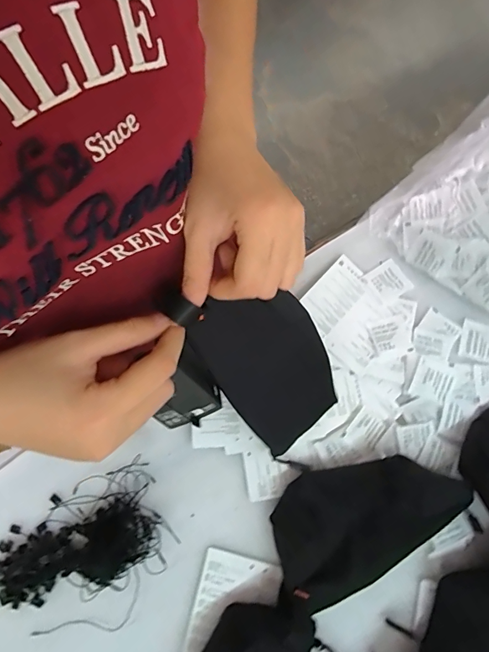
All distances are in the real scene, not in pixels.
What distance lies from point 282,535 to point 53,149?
35.3 centimetres

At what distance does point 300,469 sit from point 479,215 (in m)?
0.302

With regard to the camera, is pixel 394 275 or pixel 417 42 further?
pixel 417 42

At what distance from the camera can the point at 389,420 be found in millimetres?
400

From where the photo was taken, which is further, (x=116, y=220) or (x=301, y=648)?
(x=301, y=648)

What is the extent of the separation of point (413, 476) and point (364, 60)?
1565 millimetres

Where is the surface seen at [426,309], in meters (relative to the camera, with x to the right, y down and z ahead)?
(0.195, -0.018, 0.425)

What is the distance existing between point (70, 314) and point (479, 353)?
390 mm

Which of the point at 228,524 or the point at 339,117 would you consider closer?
the point at 228,524

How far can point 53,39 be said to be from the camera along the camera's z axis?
15.3 centimetres

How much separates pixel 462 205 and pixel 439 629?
38.6 cm

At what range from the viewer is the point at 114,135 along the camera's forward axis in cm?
17.8

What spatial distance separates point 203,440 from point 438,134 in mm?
1379

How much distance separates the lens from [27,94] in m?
0.158

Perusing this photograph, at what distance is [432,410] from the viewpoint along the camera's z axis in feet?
1.310

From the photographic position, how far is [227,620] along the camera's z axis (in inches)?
14.34

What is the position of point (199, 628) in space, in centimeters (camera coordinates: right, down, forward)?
(-4.1, 27.6, 36.9)

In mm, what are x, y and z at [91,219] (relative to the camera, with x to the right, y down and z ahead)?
(-77, -54, 201)

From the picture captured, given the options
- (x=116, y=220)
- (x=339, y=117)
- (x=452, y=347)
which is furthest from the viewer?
(x=339, y=117)

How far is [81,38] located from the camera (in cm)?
15.6

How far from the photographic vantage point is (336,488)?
37.4 cm

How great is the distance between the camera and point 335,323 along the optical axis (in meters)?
0.421

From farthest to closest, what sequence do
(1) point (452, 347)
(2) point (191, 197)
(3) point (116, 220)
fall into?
(1) point (452, 347) > (2) point (191, 197) > (3) point (116, 220)
